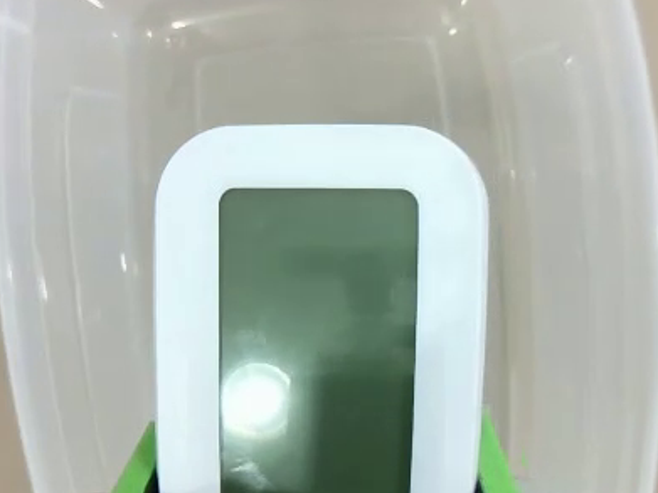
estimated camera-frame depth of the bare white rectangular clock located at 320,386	10.9cm.
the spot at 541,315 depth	26.9cm.
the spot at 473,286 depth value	10.8cm.
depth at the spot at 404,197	11.0cm.
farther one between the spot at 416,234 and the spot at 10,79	The spot at 10,79.
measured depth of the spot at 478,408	10.8cm.
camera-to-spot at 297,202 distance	11.1cm.
